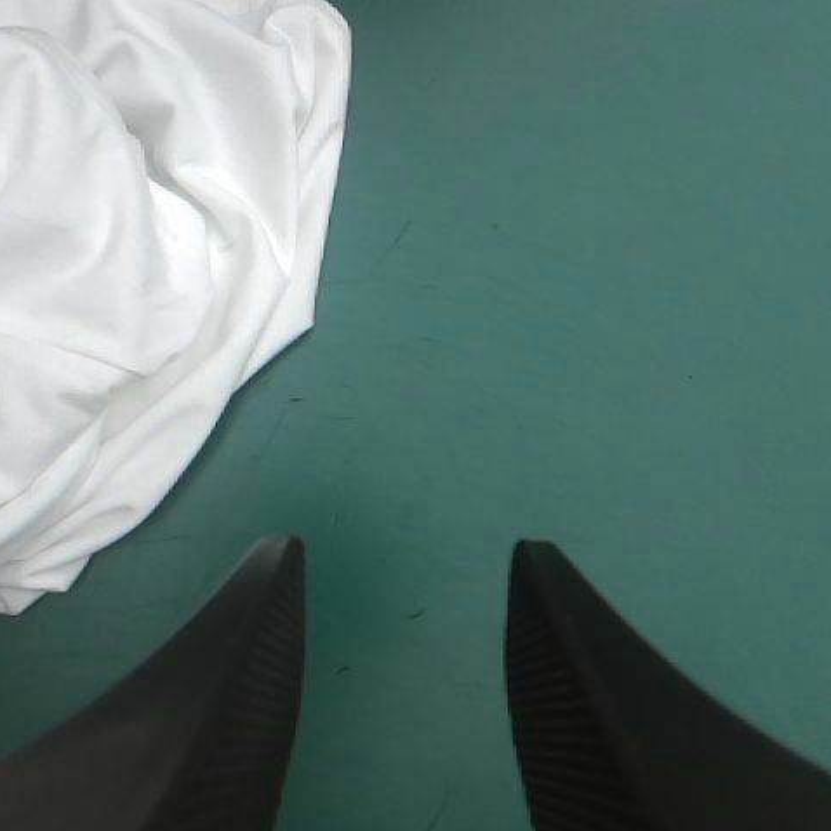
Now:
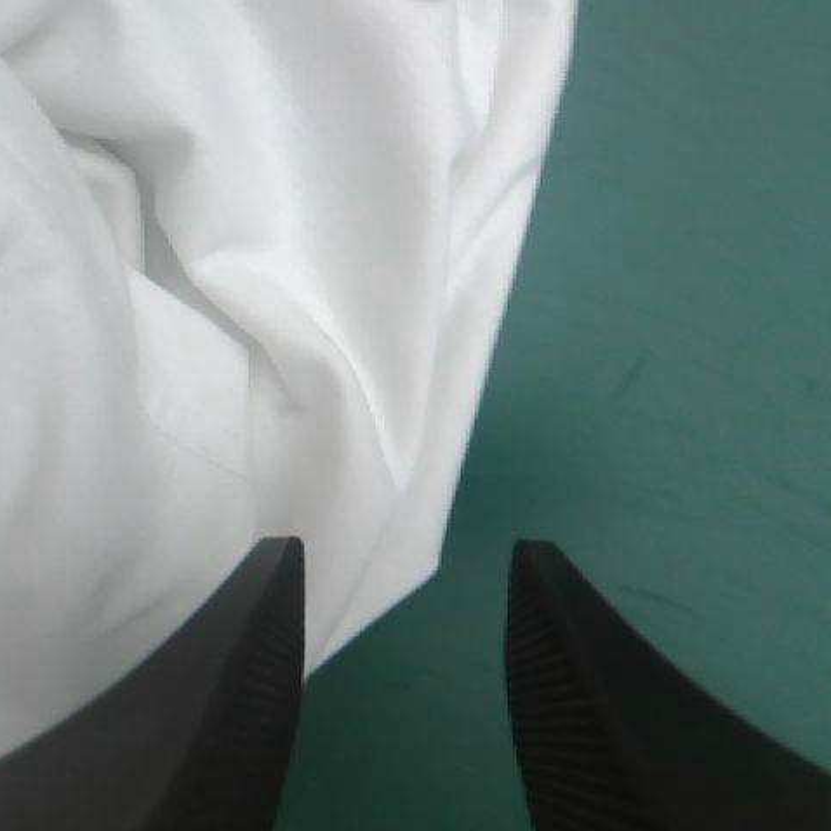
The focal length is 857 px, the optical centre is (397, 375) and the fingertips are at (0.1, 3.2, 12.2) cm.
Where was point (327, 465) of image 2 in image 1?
[247, 264]
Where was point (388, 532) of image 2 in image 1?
[284, 296]
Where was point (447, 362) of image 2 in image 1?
[305, 218]
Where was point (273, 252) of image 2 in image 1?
[213, 165]
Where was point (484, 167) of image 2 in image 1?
[314, 124]
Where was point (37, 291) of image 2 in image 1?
[114, 156]
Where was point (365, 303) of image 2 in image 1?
[261, 187]
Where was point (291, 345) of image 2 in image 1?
[225, 207]
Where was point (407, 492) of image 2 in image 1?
[291, 276]
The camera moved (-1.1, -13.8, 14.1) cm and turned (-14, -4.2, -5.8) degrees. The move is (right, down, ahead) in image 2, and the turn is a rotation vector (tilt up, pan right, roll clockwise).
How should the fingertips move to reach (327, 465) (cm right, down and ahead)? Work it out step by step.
Match in image 1: (247, 264)
Lens distortion: small
Without the rotation = (247, 264) rotated by (14, 4.2, 5.8) degrees = (327, 29)
Disparity in y = 29 - 465 = -436 px
Pixels from centre = 29 - 375 = -346 px
Depth = (focal length * move down - pixels from centre * move ahead) / disparity = (857 * (-13.8) - (-346) * 14.1) / (-436) = (-11826.6 - (-4878.6)) / (-436) = -6948 / (-436) = 15.9 cm
Right of the camera = (x - centre x) * depth / focal length = (327 - 397) * 15.9 / 857 = -1.3 cm
Down from the camera = (y - centre y) * depth / focal length = (465 - 375) * 15.9 / 857 = 1.7 cm
Offset = (right, down, depth) - fingertips = (-1.3, 1.7, 15.9) - (0.1, 3.2, 12.2) = (-1.4, -1.5, 3.7) cm
Between the fingers? no
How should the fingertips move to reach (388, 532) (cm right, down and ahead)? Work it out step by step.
Match in image 1: (284, 296)
Lens distortion: small
Without the rotation = (284, 296) rotated by (14, 4.2, 5.8) degrees = (363, 68)
Disparity in y = 68 - 532 = -464 px
Pixels from centre = 68 - 375 = -307 px
Depth = (focal length * move down - pixels from centre * move ahead) / disparity = (857 * (-13.8) - (-307) * 14.1) / (-464) = (-11826.6 - (-4328.7)) / (-464) = -7497.9 / (-464) = 16.2 cm
Right of the camera = (x - centre x) * depth / focal length = (388 - 397) * 16.2 / 857 = -0.2 cm
Down from the camera = (y - centre y) * depth / focal length = (532 - 375) * 16.2 / 857 = 3.0 cm
Offset = (right, down, depth) - fingertips = (-0.2, 3.0, 16.2) - (0.1, 3.2, 12.2) = (-0.3, -0.2, 4.0) cm
Between the fingers? no
